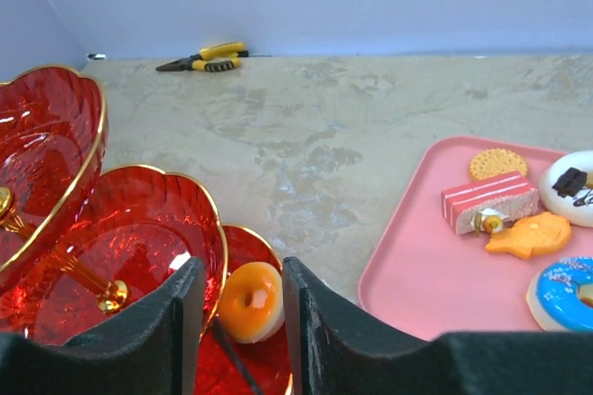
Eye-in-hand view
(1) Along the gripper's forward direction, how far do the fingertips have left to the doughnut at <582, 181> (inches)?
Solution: 5.3 in
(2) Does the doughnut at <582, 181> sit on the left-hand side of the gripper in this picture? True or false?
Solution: False
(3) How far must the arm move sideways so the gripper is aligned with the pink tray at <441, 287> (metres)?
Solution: Right by 0.163 m
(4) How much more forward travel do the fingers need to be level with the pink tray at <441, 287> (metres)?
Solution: 0.080 m
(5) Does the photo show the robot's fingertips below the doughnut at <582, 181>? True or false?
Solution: True
